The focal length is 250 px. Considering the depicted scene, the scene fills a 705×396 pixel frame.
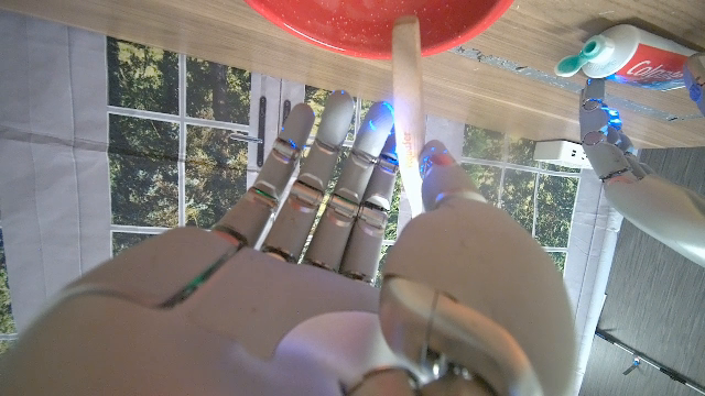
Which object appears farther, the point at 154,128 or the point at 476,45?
the point at 154,128

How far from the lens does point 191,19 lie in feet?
1.026

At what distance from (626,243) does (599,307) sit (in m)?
1.023

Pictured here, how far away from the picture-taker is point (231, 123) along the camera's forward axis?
477 mm

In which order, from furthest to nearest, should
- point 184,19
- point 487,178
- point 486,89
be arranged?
point 487,178, point 486,89, point 184,19

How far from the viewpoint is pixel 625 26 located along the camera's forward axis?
0.201m

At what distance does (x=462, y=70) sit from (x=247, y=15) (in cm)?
27.3

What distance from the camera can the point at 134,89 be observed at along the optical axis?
0.438 m

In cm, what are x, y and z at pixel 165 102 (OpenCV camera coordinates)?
(-34.9, -17.6, 45.1)

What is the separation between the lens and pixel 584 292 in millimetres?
711

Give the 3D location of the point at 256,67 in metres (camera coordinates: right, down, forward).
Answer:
(-0.181, -0.231, 0.442)

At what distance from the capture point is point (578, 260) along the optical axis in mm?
708

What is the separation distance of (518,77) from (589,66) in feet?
0.381

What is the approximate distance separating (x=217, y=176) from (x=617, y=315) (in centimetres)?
213.5

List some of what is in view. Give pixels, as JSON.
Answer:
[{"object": "pale wooden-handled brush", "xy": [407, 81]}]

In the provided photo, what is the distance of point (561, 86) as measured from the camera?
32.6 cm

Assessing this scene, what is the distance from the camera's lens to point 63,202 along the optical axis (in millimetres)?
442

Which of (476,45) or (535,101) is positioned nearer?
(476,45)
